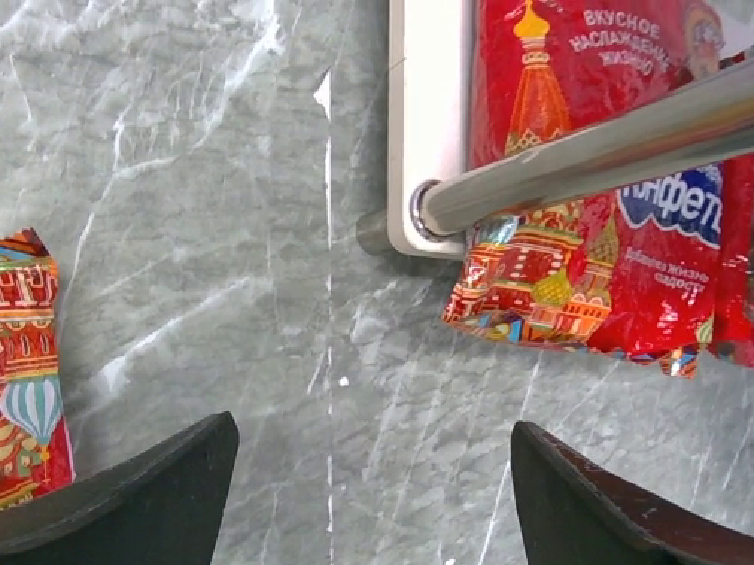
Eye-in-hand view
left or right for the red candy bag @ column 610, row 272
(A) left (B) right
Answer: B
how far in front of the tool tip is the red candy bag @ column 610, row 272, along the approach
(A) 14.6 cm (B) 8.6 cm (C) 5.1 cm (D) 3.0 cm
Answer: A
